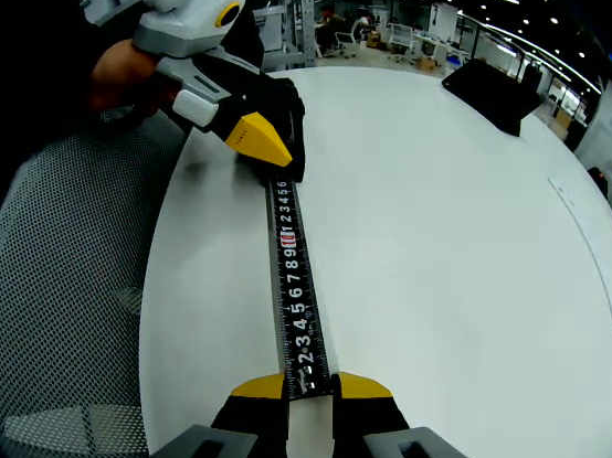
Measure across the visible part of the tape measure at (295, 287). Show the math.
Physical size ~ 2.3 cm
Endpoints: (274, 291), (313, 284)
Size in pixels = sqrt((313 - 274)**2 + (291 - 284)**2) = 40 px
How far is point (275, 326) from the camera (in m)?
0.139
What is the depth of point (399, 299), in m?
0.144
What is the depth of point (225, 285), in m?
0.154
